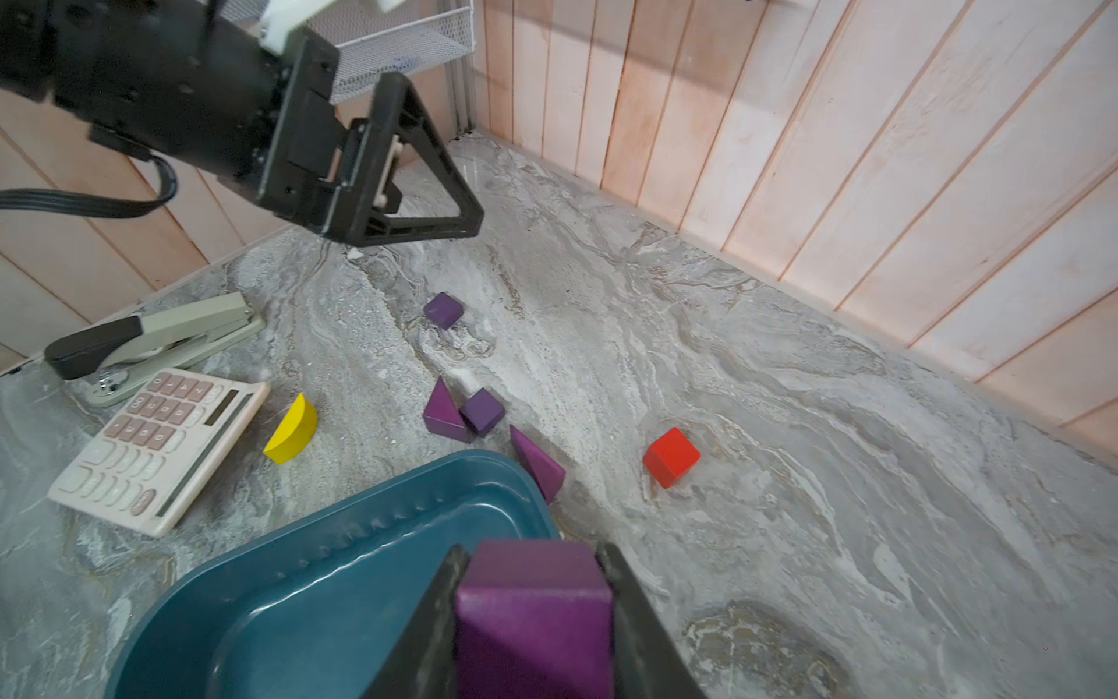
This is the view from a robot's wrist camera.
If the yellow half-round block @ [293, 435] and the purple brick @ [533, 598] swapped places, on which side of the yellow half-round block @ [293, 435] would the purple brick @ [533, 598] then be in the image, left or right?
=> left
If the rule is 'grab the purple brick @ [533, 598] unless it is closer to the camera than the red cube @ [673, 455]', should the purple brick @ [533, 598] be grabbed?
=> no
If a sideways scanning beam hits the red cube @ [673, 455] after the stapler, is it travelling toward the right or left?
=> right
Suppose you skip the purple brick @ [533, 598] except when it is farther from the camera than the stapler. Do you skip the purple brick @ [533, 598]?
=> yes
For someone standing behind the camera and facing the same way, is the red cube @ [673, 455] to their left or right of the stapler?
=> right
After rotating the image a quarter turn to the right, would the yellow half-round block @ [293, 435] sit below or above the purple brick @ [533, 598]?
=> above
